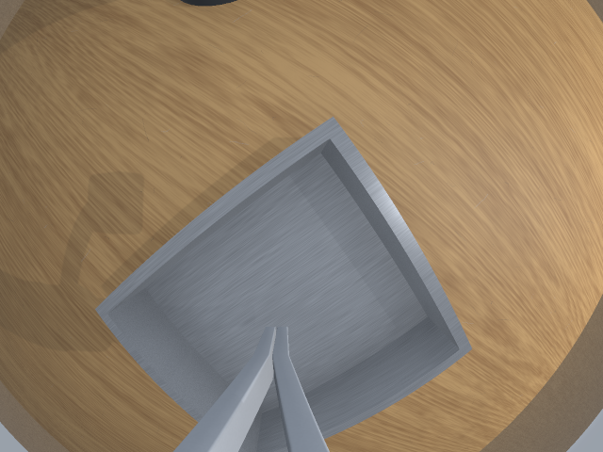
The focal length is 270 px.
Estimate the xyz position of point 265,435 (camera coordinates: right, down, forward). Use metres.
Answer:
(-0.026, 0.151, 0.155)

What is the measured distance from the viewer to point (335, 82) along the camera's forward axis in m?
0.154

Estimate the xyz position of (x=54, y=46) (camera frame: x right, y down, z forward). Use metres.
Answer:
(-0.235, -0.171, 0.140)

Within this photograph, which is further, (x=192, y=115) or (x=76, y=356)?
(x=76, y=356)

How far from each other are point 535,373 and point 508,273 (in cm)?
15.7

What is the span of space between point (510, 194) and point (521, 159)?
0.032 meters

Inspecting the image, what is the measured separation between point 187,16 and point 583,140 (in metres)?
0.373

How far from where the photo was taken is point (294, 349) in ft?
0.571

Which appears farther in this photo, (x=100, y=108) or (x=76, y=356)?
(x=76, y=356)

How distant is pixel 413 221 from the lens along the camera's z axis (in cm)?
16.6

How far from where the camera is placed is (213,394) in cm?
15.5

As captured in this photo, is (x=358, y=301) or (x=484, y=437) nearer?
(x=358, y=301)

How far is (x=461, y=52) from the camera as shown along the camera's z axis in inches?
5.91

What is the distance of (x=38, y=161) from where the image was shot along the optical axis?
0.156 m

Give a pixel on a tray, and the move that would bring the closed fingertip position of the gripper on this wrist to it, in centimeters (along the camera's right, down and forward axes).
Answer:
(298, 284), offset (1.0, -2.2, 3.5)

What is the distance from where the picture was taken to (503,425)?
0.201 metres

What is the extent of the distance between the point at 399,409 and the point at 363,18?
1.010 ft

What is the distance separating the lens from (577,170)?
16.2 centimetres
